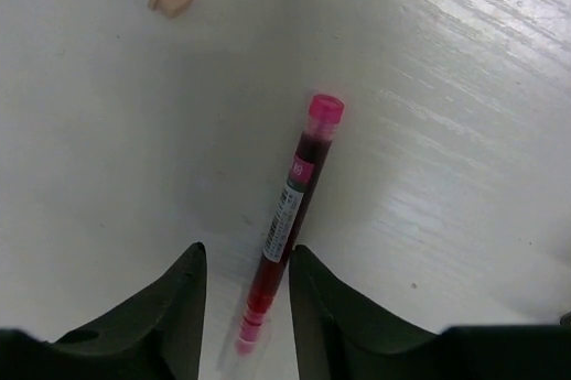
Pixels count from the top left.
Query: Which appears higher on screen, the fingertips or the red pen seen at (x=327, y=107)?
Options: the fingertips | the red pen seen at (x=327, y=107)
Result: the red pen seen at (x=327, y=107)
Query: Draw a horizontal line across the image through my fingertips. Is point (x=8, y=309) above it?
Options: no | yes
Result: no
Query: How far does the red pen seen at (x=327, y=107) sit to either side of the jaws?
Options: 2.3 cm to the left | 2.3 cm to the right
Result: 2.3 cm to the right
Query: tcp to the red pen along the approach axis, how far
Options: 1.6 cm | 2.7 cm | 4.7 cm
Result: 1.6 cm
